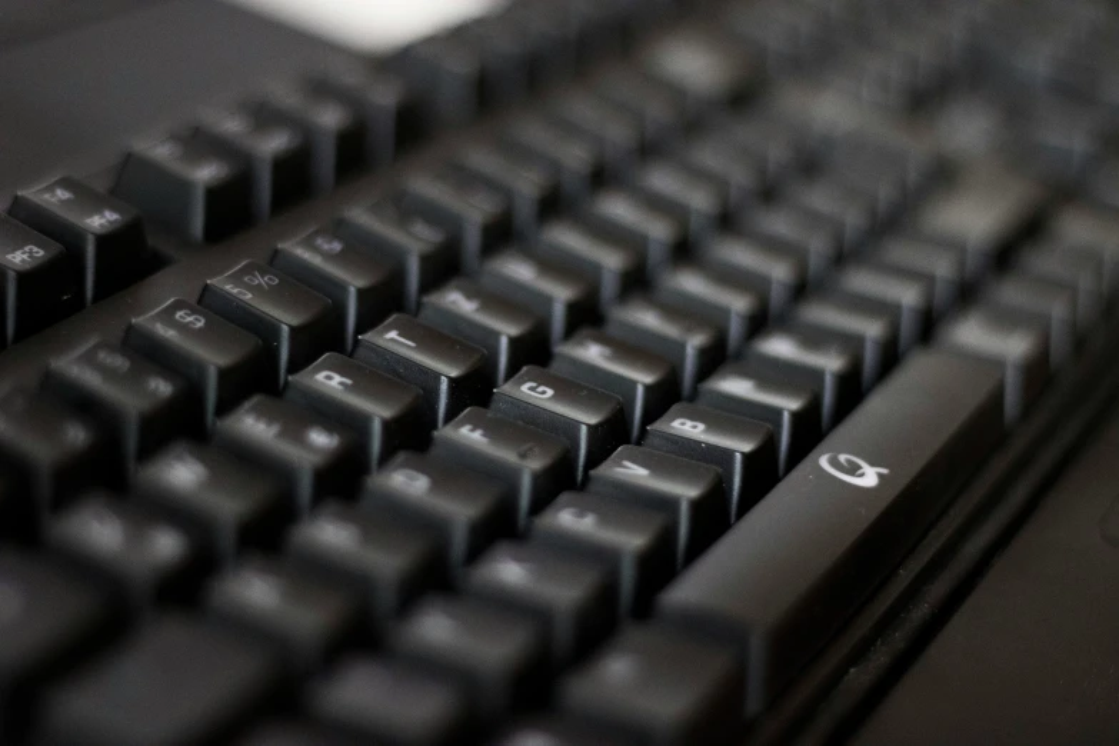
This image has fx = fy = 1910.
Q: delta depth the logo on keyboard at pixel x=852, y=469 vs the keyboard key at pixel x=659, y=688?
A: 3.6 cm
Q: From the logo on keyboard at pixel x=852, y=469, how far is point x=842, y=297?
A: 3.8 cm
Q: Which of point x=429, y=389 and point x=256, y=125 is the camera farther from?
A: Point x=256, y=125
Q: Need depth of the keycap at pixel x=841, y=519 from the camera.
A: 22.5 cm
